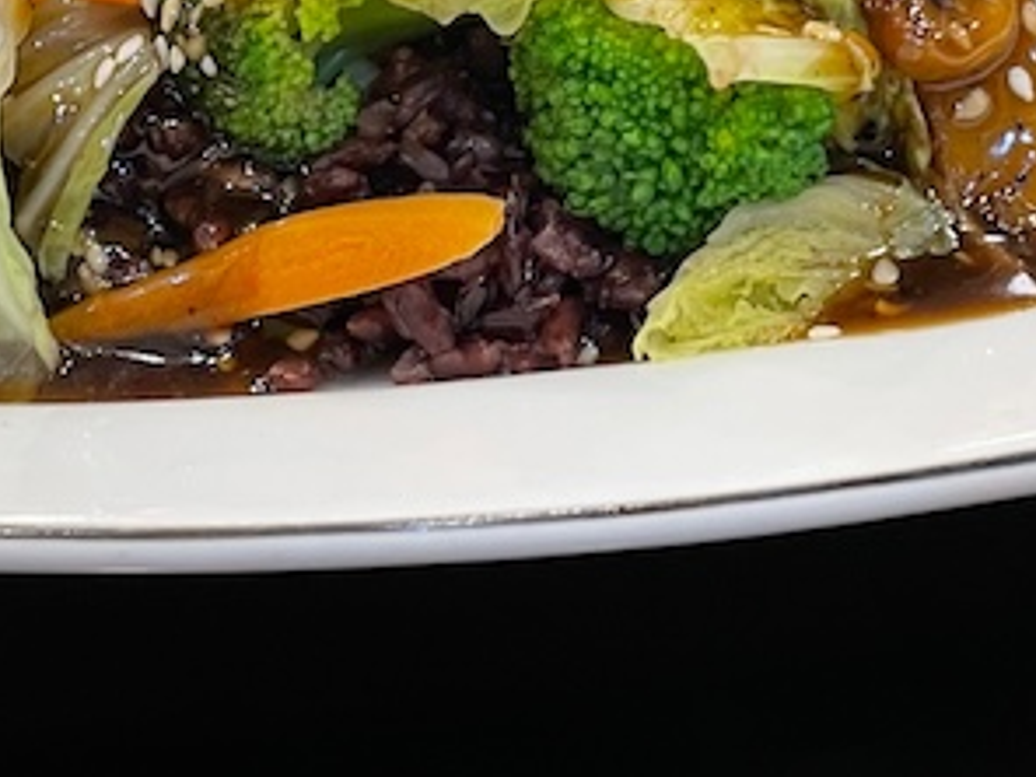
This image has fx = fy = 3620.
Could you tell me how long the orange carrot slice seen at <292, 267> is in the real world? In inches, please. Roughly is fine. 2
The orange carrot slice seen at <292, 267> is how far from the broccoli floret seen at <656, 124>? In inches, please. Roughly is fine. 2
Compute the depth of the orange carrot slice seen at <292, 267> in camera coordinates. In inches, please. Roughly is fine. 17
